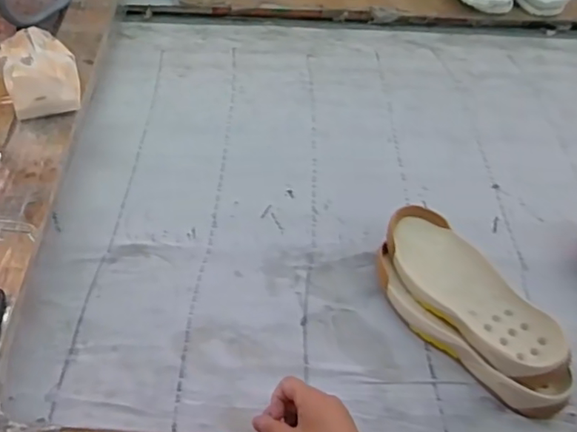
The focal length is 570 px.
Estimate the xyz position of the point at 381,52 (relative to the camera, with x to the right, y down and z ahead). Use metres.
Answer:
(0.167, -0.308, 1.088)

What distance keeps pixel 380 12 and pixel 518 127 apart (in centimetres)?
35.4

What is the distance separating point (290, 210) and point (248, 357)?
230mm

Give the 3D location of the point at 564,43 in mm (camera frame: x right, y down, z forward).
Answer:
(534, -344, 1203)

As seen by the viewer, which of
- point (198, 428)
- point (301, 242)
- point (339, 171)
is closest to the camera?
point (198, 428)

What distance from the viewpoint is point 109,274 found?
677mm

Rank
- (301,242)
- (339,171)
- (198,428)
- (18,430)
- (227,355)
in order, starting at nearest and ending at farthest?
1. (18,430)
2. (198,428)
3. (227,355)
4. (301,242)
5. (339,171)

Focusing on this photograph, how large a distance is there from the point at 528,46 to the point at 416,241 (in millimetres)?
666

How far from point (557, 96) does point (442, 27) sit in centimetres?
25.4

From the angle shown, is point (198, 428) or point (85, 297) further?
point (85, 297)

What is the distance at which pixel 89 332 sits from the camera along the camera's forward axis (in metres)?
0.620

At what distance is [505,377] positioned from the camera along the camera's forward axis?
24.18 inches

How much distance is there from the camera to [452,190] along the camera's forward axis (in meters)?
0.848

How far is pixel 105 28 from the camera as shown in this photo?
954 millimetres

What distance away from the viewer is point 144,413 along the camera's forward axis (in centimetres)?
56.1

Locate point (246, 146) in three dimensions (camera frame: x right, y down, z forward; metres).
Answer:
(-0.069, -0.107, 0.864)

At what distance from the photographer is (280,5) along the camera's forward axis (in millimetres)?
1130

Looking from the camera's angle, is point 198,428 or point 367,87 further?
point 367,87

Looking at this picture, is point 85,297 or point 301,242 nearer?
point 85,297

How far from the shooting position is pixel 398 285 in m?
0.695

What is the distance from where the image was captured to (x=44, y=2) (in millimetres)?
1020

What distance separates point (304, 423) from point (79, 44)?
2.347 feet

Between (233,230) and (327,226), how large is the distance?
12.6 centimetres
